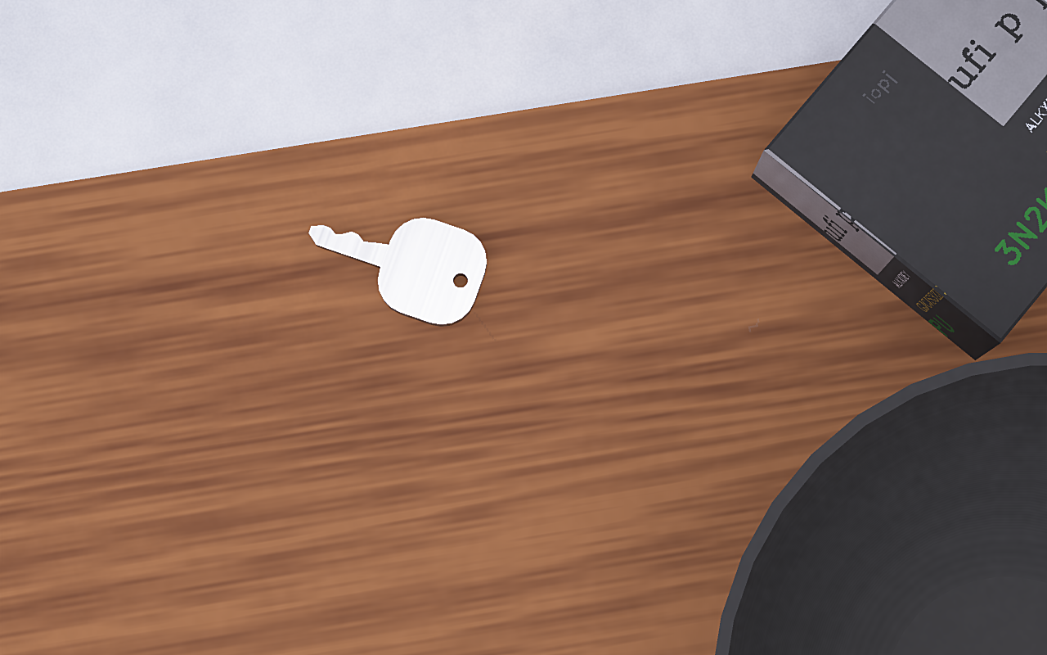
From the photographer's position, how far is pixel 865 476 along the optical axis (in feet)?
1.581

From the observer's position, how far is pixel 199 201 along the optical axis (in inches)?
20.77

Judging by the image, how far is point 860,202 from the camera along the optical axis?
1.633 feet

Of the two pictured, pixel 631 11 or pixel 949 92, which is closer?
pixel 949 92

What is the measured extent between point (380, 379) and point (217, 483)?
0.050 m

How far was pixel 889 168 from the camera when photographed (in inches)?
19.65

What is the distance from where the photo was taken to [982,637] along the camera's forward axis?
504mm

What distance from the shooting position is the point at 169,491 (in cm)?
51.4

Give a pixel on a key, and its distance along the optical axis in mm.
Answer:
[419, 268], 521 mm

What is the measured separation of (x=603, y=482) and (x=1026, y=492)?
10.8 centimetres

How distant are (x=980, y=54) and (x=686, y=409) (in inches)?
4.68

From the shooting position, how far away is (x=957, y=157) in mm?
500

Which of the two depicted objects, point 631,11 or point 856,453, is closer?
point 856,453

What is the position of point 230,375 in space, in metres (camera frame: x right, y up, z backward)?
(-0.078, -0.013, -0.520)

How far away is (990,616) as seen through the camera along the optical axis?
505 mm

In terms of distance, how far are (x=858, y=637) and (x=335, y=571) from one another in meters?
0.136

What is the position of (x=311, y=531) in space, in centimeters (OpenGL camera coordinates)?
(-5.5, -5.3, -51.3)
